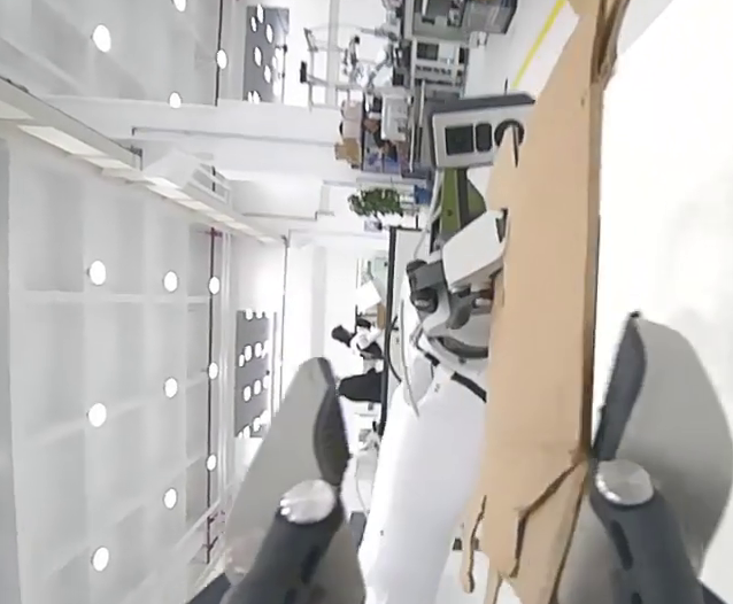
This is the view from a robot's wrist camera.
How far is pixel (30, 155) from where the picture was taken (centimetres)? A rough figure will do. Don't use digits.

five hundred sixteen centimetres

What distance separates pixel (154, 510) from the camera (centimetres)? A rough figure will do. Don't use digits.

six hundred thirty-three centimetres

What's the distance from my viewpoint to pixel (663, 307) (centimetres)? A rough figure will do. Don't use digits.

forty-seven centimetres

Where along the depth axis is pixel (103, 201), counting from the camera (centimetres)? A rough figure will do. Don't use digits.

six hundred three centimetres

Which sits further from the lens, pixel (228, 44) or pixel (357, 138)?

pixel (228, 44)

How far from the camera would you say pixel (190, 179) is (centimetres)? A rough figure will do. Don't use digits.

five hundred eighty-eight centimetres

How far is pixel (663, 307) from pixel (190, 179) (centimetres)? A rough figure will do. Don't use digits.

five hundred eighty-seven centimetres

